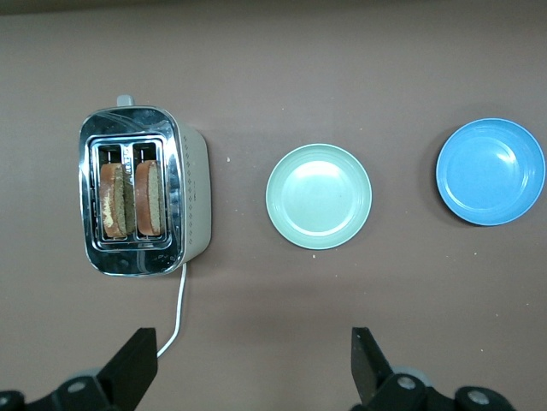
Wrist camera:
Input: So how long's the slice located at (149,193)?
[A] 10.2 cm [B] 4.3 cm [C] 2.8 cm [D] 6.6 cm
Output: A
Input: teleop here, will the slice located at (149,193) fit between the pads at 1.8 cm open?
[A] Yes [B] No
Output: B
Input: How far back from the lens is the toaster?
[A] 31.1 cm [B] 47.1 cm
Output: B
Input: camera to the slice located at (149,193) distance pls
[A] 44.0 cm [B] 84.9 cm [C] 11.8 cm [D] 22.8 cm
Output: A
